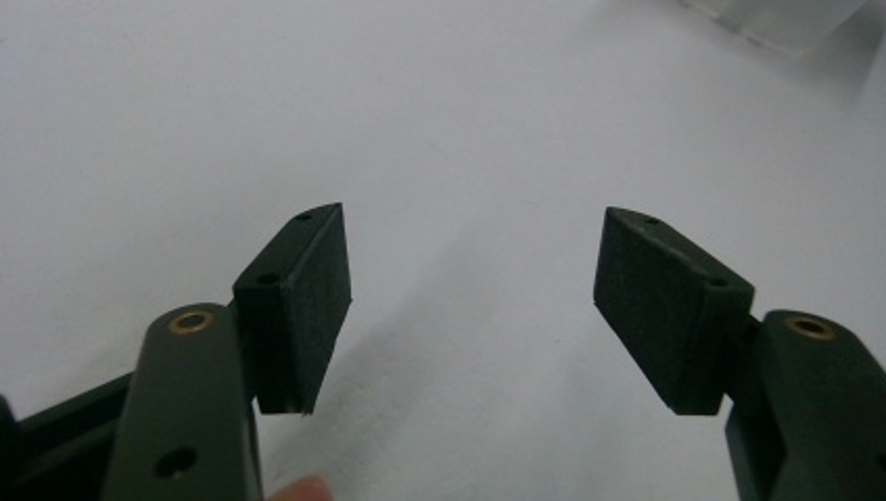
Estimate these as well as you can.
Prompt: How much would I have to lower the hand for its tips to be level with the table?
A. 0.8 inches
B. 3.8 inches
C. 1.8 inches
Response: C

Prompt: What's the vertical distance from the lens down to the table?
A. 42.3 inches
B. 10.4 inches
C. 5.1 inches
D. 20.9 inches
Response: C

